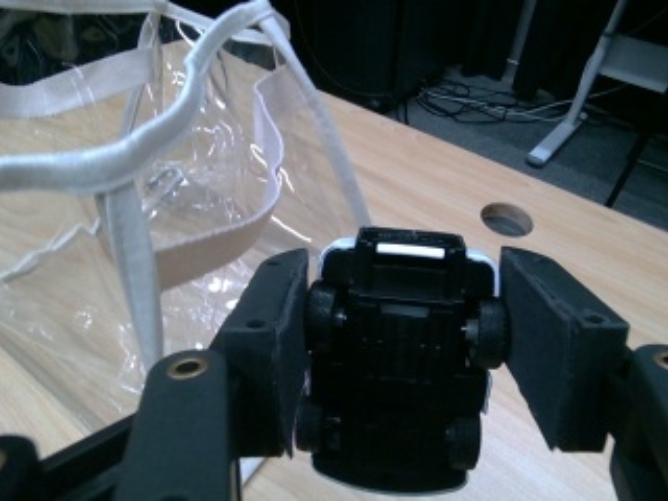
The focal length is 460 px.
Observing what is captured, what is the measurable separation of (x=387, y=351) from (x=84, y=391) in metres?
0.266

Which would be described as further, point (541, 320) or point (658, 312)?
point (658, 312)

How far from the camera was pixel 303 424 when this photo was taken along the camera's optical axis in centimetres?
9.6

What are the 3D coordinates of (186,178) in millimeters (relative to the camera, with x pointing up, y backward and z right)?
(68, -436, -137)

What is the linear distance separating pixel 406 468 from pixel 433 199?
0.357 metres

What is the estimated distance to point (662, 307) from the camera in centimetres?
34.3

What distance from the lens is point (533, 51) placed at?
1.752 metres

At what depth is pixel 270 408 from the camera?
0.071 metres

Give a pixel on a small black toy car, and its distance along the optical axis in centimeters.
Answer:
(399, 353), 9.1 centimeters

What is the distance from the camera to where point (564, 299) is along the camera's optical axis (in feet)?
0.237

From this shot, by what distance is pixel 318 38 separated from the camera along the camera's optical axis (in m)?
1.560

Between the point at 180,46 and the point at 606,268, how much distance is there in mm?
401

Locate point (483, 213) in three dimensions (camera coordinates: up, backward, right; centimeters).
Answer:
(3.5, -42.8, 14.4)

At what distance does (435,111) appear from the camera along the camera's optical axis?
1.797 metres

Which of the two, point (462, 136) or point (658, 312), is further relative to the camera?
point (462, 136)

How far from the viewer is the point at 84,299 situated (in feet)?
1.111

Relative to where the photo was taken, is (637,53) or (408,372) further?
(637,53)

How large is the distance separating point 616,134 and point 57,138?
1.910 m
